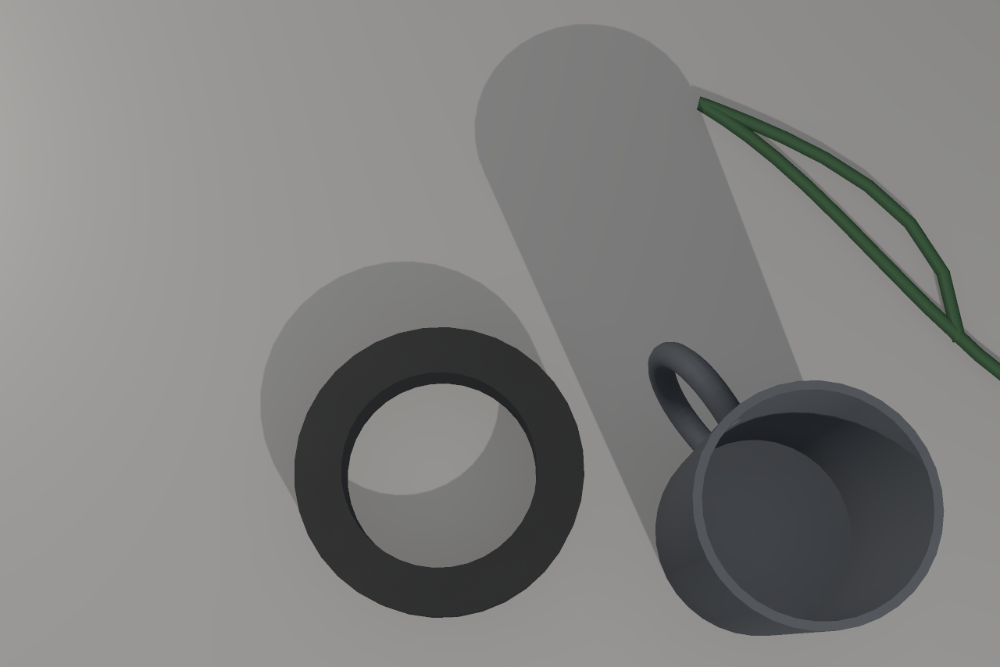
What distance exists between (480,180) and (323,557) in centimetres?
17.2

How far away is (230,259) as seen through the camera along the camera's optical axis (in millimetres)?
587

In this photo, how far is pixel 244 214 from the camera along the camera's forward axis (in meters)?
0.59

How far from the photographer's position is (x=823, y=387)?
18.00 inches

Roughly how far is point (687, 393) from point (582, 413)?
0.144ft

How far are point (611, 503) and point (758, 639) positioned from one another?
78 millimetres

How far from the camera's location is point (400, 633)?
0.55 meters

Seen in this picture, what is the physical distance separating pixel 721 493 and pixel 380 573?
0.456ft

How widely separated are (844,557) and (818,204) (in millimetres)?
146

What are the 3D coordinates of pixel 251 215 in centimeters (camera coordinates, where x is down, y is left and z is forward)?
(-5.0, 10.4, 59.1)

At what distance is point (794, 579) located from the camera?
553 millimetres

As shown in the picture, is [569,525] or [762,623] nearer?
[762,623]

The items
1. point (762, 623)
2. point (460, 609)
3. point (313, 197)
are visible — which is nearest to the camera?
point (762, 623)

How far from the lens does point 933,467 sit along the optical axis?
0.45 metres

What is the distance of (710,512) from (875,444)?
9.2 centimetres

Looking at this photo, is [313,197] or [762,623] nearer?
[762,623]

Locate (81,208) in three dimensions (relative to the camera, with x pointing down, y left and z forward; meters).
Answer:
(-0.053, 0.177, 0.592)

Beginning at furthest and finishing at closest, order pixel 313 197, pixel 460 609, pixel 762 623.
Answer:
pixel 313 197 → pixel 460 609 → pixel 762 623

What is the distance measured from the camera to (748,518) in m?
0.56

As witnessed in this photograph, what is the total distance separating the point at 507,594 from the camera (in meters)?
0.53

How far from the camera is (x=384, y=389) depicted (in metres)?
0.55

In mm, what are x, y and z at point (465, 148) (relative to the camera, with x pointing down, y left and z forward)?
(-79, 15, 598)

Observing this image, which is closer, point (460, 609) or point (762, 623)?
point (762, 623)
